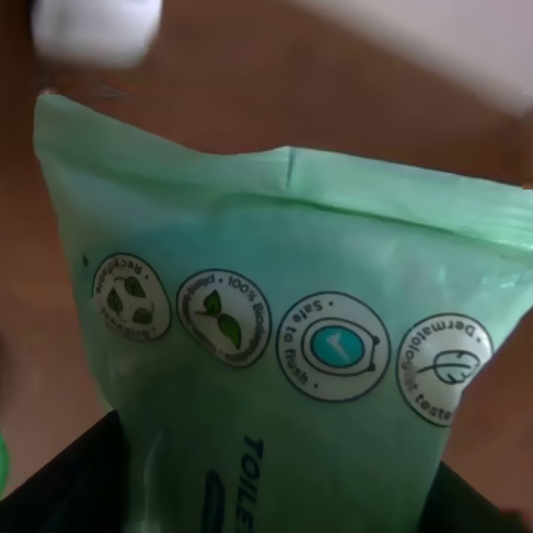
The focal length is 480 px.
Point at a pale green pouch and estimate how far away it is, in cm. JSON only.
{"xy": [308, 282], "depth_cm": 7.0}
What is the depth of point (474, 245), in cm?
7.2
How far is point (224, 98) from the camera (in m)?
0.467
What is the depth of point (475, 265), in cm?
7.1
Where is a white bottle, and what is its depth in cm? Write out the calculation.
Position in the image: (95, 31)
Edges: (33, 34), (156, 34)
Apparent size = 156 - 33 = 123 px
Physical size ~ 8.8 cm
Depth = focal length * physical size / apparent size = 480 * 8.8 / 123 = 34.3 cm
